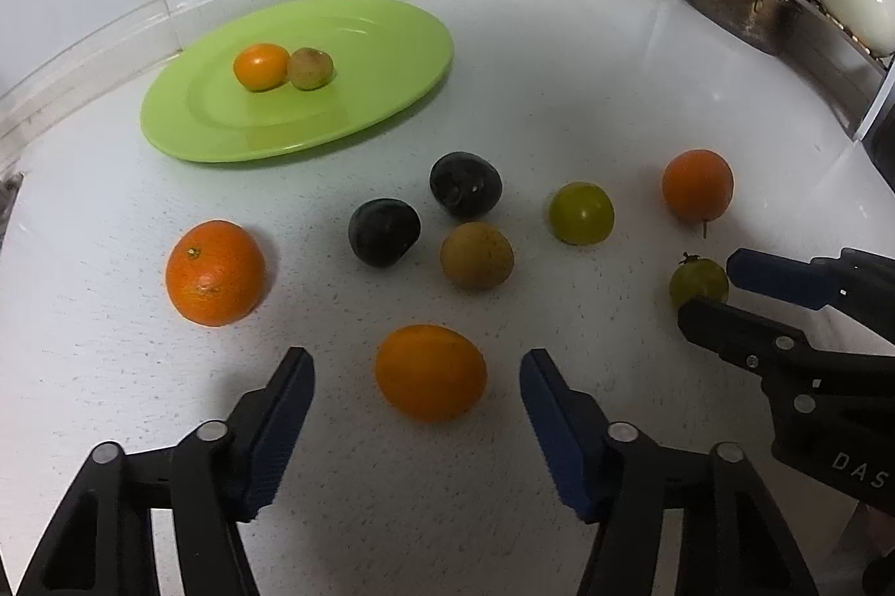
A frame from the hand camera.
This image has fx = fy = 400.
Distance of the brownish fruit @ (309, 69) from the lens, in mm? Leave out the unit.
210
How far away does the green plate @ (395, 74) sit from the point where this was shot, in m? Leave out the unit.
0.223
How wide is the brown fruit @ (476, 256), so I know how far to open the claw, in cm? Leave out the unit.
2.7
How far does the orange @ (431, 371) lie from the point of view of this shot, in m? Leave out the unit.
0.110
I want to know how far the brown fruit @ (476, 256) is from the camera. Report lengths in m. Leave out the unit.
0.139
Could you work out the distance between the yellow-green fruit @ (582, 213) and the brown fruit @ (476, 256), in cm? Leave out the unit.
5.1
